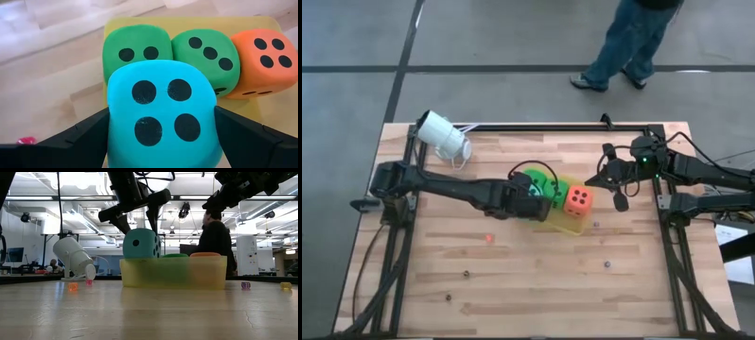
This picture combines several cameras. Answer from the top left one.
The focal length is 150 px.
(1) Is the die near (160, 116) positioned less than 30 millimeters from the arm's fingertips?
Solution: Yes.
